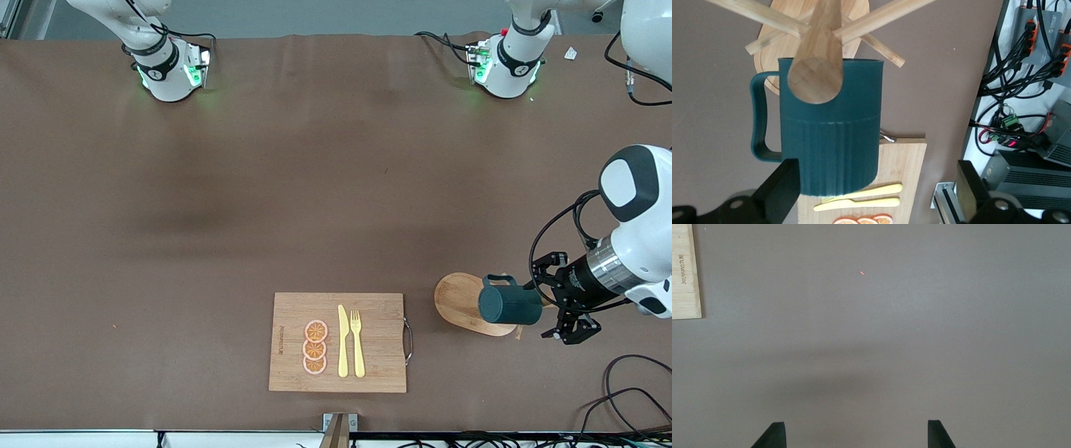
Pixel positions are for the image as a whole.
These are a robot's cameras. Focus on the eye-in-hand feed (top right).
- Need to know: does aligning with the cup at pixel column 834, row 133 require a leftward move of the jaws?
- Yes
